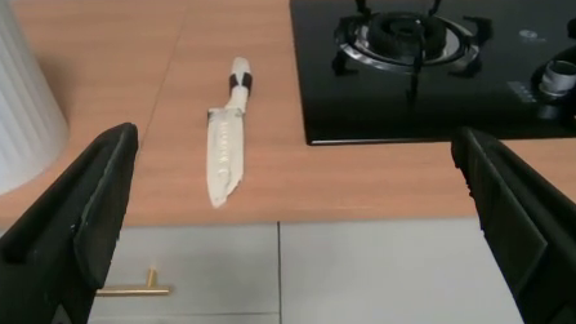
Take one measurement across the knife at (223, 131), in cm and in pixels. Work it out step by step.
Physical size ≈ 3.8 cm
Edge pixels: (207, 130), (243, 133)
Apparent size = sqrt((243 - 207)^2 + (133 - 130)^2) = 36 px
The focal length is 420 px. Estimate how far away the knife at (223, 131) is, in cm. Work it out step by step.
Depth = focal length * physical size / apparent size = 420 * 3.8 / 36 = 44.3 cm
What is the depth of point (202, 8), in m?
0.678
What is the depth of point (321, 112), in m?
0.477
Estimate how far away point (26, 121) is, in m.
0.435
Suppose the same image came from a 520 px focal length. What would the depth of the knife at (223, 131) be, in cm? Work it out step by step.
Depth = focal length * physical size / apparent size = 520 * 3.8 / 36 = 54.9 cm
